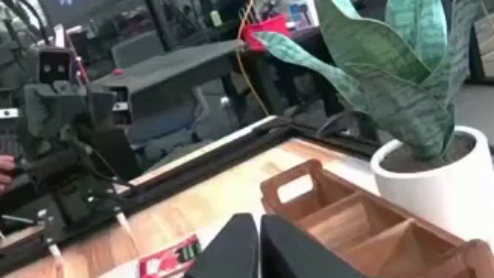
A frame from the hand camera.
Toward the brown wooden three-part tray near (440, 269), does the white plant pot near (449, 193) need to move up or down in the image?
Down
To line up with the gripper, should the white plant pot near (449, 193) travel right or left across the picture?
Left
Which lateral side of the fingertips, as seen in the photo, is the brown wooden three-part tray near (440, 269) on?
Right
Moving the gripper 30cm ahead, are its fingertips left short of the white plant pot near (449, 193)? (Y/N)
N
